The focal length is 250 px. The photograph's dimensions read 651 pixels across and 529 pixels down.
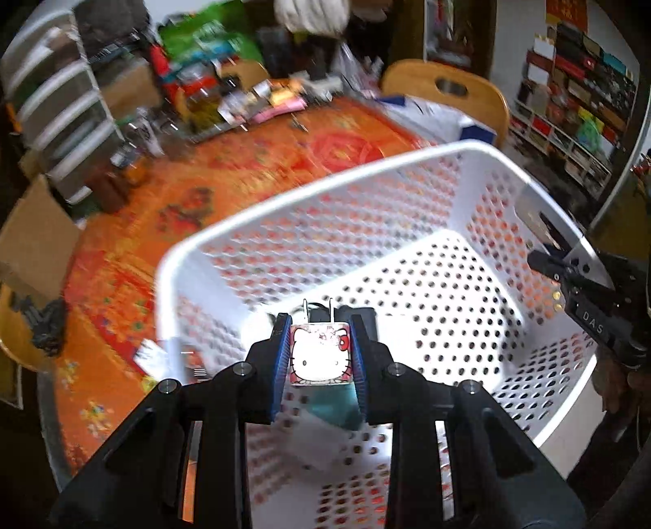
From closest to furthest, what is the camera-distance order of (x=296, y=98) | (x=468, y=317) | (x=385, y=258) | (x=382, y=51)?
(x=468, y=317), (x=385, y=258), (x=296, y=98), (x=382, y=51)

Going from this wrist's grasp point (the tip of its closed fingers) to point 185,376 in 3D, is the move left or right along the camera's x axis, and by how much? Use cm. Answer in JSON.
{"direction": "left", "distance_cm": 7.3}

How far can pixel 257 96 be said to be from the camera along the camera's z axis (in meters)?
0.561

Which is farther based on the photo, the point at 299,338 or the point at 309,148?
the point at 309,148

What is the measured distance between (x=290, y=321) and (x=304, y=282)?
13.5 cm

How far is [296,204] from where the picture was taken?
7.03 inches

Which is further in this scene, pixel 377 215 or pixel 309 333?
pixel 377 215

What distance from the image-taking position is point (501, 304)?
0.717 feet

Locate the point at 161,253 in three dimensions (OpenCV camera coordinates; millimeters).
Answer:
(-248, -5, 340)

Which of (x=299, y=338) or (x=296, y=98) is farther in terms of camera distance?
(x=296, y=98)

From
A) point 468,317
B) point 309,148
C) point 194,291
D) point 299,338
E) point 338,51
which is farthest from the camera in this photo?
point 338,51

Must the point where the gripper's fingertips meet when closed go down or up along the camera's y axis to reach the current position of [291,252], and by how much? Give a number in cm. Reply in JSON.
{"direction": "up", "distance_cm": 3.8}

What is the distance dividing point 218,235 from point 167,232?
27.1cm

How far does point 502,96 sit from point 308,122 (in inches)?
19.94

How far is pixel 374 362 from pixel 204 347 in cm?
12.4

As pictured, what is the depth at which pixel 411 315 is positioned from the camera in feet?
0.754

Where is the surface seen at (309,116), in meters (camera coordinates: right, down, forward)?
(-0.024, -0.335, 0.532)

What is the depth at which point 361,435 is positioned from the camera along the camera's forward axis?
0.173 metres

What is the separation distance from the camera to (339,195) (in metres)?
0.189

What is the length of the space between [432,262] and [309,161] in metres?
0.274

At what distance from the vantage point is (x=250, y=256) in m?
0.195

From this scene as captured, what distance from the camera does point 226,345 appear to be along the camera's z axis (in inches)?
7.30

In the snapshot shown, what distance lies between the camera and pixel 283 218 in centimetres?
18.3

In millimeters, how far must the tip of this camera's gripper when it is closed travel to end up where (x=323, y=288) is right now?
129

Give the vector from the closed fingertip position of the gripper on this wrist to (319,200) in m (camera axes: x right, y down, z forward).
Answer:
(0.001, -0.077, 0.053)

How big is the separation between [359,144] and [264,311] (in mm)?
353

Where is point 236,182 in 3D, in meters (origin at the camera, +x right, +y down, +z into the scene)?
(-0.146, -0.130, 0.411)
